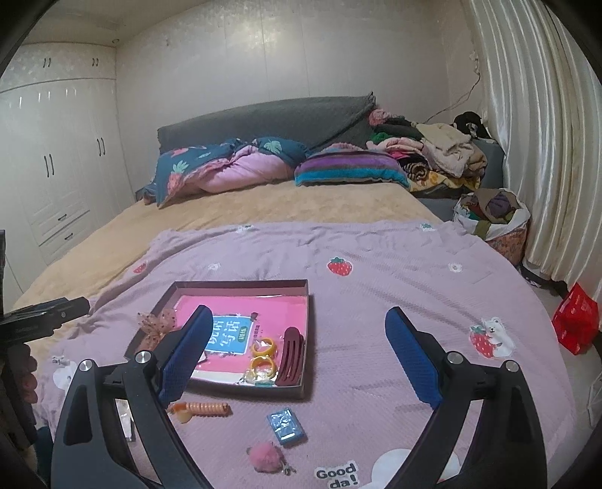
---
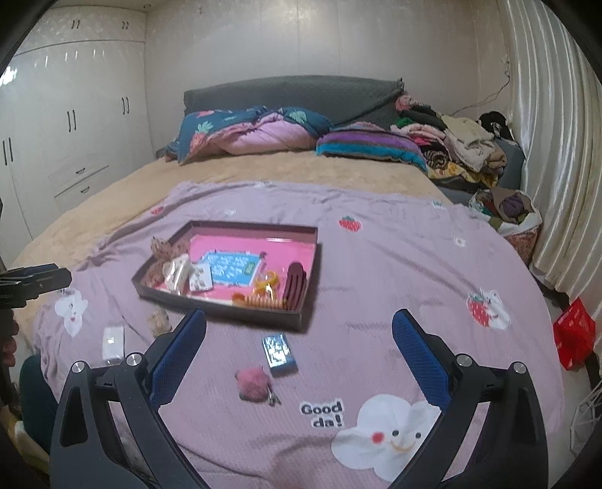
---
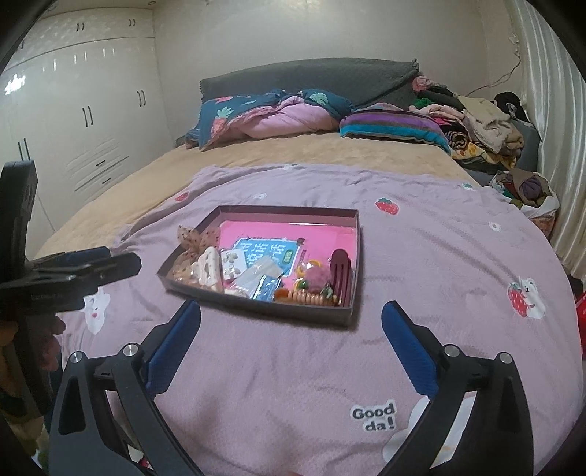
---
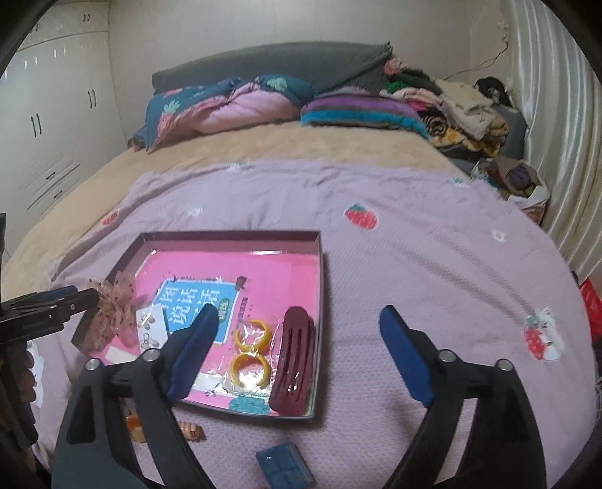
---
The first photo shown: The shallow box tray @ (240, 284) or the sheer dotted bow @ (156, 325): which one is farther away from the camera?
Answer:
The shallow box tray.
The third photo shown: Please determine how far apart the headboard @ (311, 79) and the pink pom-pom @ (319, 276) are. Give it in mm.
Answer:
2054 mm.
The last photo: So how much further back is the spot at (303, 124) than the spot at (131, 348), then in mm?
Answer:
792 mm.
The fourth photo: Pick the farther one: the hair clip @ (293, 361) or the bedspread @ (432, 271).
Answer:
The bedspread.
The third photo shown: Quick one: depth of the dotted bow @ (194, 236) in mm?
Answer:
373 mm.
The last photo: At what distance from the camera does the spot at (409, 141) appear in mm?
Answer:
793 mm.
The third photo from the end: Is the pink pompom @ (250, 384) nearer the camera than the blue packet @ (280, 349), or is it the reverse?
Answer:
The pink pompom.
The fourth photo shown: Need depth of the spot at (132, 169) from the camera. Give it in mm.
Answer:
832 mm.
